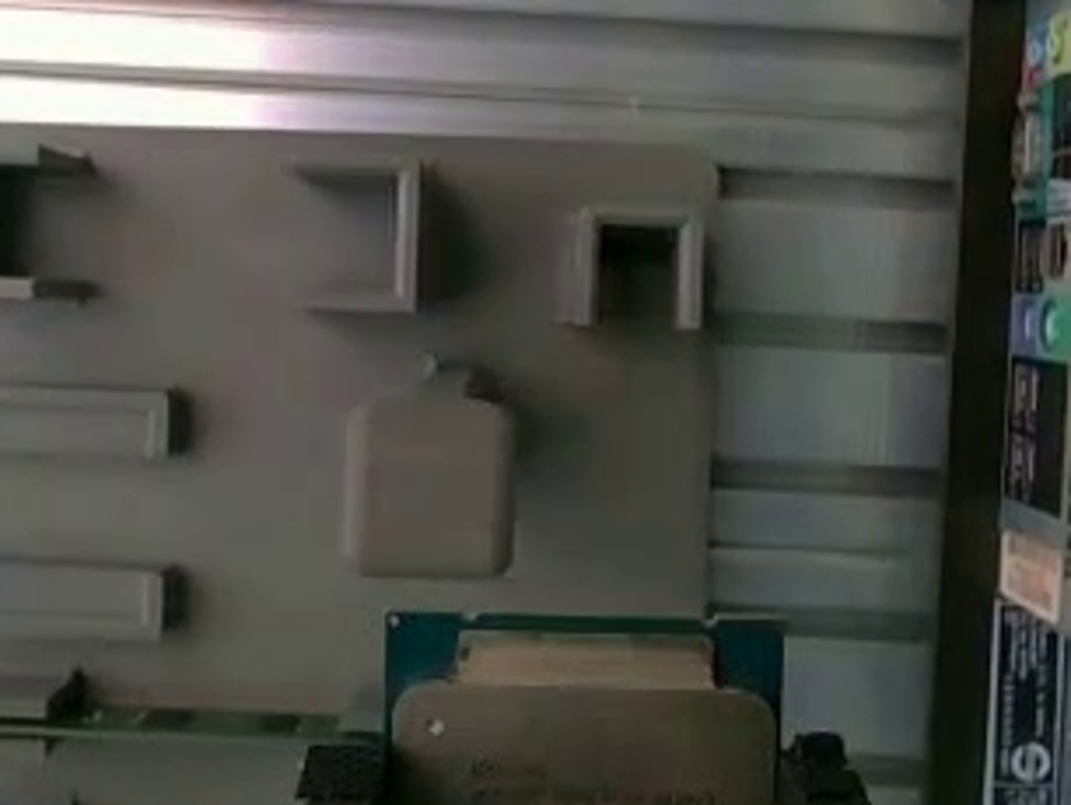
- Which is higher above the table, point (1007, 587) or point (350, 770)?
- Point (350, 770)
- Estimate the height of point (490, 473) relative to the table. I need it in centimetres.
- 14 cm
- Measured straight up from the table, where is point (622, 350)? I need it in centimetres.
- 0 cm
